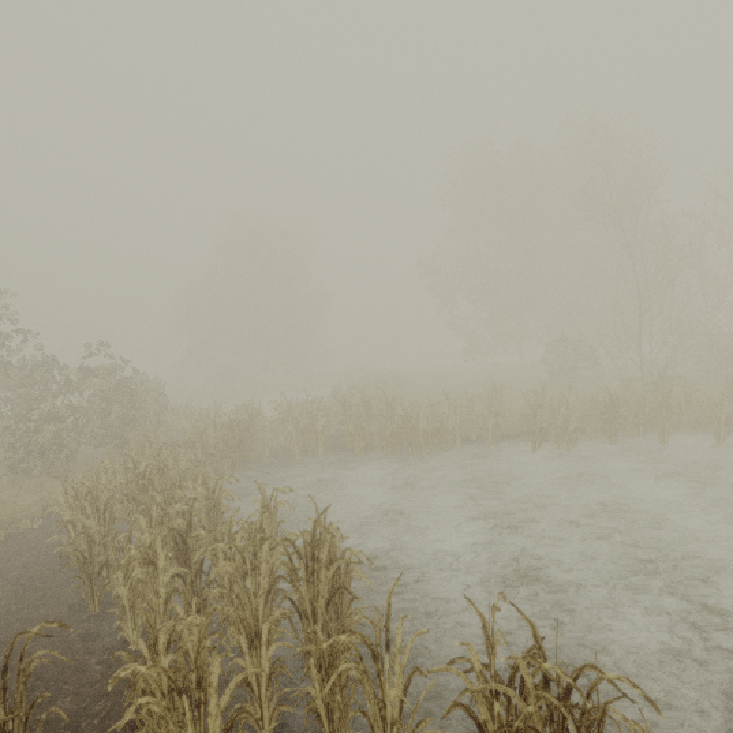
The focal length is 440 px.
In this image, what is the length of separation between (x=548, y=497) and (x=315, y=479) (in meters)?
6.34

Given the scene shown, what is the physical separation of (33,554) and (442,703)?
30.4 ft

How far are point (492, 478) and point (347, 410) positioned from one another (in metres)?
6.12

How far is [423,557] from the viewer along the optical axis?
7.73 m

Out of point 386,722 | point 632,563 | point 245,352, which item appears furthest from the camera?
point 245,352

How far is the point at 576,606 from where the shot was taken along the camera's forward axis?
6038 mm

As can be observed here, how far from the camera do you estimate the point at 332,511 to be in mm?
10283

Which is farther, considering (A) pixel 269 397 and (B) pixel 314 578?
(A) pixel 269 397

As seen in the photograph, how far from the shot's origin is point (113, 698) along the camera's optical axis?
4.87 m

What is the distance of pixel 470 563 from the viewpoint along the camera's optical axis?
24.3 ft

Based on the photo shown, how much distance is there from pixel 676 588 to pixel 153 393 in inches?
747

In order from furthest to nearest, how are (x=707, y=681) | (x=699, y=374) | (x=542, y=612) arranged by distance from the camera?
(x=699, y=374) > (x=542, y=612) > (x=707, y=681)

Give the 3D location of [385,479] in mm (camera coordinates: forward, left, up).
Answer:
(12298, -530, -3238)

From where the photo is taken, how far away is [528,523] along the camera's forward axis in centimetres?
879

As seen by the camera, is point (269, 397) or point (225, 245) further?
point (225, 245)

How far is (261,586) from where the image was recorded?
5.25m

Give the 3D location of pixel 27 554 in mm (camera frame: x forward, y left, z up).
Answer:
(9117, 7367, -4108)

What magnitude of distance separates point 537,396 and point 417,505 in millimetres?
7903

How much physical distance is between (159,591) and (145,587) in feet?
0.74

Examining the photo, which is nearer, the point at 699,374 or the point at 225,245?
the point at 699,374

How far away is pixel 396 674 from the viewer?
350cm
